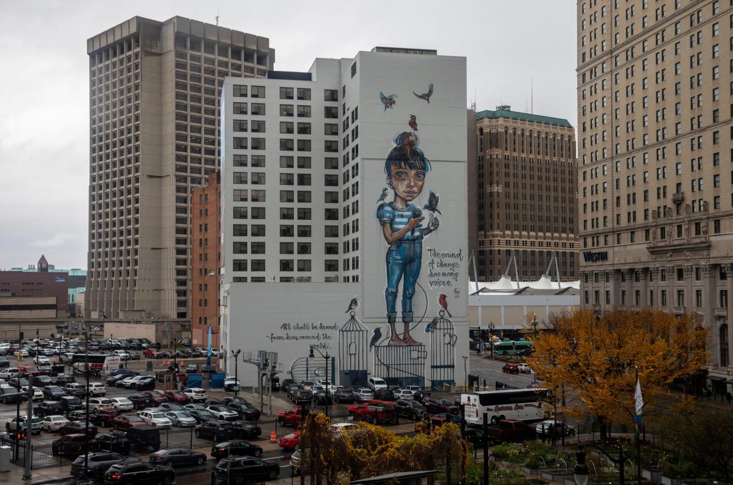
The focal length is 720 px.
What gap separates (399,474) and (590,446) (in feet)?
93.7

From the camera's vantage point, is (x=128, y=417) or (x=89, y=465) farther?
(x=128, y=417)

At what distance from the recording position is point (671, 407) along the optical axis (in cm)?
5456

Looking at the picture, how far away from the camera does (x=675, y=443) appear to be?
139 feet

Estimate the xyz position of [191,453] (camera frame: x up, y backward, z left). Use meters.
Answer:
(-13.26, -45.09, 11.01)

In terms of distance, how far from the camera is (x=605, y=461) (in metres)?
43.5

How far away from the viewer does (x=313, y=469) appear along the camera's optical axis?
112 feet

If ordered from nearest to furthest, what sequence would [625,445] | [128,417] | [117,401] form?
[625,445], [128,417], [117,401]

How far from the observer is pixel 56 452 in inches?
1890

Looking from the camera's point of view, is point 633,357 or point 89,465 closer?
point 89,465

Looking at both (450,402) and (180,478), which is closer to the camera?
(180,478)

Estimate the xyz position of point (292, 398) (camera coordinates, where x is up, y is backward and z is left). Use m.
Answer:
(-16.10, -74.06, 7.66)

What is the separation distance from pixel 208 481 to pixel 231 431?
11.2 metres

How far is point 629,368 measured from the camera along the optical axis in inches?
2197

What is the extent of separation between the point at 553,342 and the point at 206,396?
37.6 m

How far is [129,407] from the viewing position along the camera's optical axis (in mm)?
67875

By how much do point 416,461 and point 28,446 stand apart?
2408 cm

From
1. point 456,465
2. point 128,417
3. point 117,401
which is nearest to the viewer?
point 456,465

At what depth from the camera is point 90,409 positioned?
213ft

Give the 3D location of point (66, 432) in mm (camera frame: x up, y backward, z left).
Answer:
(-14384, -54406, 22741)

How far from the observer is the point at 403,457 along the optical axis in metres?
34.0

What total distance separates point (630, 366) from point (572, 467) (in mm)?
15126

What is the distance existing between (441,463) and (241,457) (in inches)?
448
